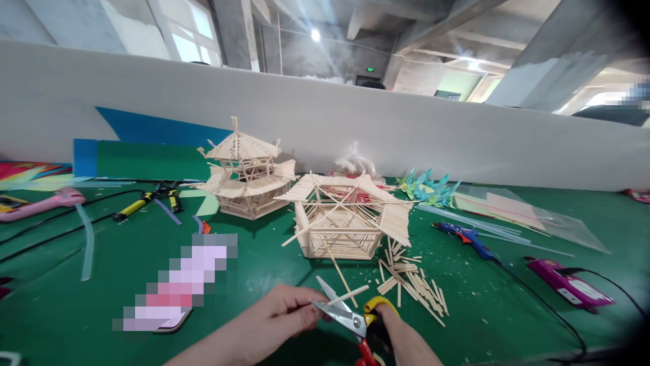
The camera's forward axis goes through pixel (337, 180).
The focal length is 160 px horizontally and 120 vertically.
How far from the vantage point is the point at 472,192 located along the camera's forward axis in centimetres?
71.0

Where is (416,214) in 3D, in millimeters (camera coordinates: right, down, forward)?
(251, 142, 512)

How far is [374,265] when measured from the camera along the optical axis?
0.34 m

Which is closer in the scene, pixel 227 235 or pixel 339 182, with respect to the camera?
pixel 227 235

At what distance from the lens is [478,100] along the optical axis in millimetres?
5956

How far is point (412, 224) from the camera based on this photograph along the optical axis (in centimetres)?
46.8

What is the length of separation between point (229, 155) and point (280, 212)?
0.739 feet

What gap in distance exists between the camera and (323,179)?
0.43 meters

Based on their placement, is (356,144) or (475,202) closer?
(356,144)

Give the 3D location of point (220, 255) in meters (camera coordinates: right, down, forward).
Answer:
(-0.231, 0.194, 0.316)

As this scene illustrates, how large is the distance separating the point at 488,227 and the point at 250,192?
697 millimetres

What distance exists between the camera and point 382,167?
68.6cm

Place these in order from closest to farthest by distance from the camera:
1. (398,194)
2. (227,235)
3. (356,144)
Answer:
(227,235)
(356,144)
(398,194)

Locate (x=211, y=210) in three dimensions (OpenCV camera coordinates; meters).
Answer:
(-0.332, 0.102, 0.423)

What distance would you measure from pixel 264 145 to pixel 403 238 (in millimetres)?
383

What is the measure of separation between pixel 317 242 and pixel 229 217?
0.24 meters

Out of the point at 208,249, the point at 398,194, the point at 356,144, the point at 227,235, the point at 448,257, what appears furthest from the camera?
the point at 398,194

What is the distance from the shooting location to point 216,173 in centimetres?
43.4

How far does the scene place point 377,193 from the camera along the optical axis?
398 millimetres

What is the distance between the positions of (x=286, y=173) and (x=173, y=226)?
0.30 metres

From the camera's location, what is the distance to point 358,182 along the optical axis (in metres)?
0.43

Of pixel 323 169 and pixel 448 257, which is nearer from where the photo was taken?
pixel 448 257

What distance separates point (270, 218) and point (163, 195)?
32.9cm
